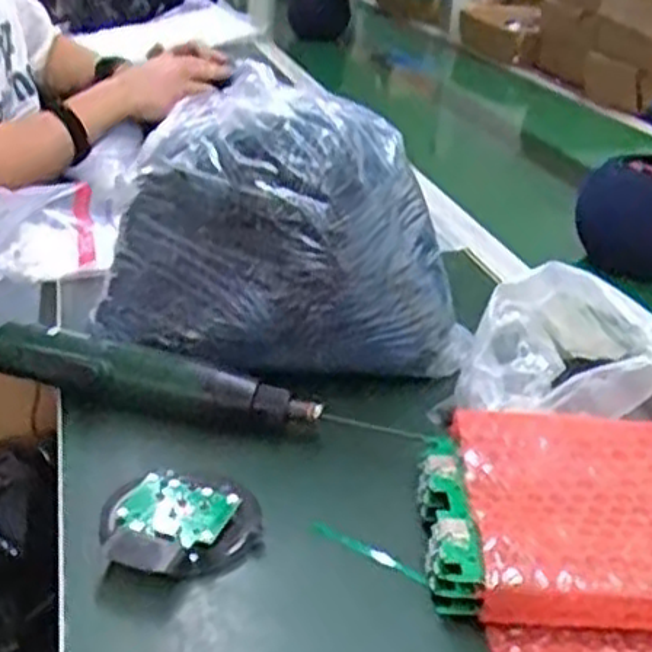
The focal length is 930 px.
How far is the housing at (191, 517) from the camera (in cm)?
51.4
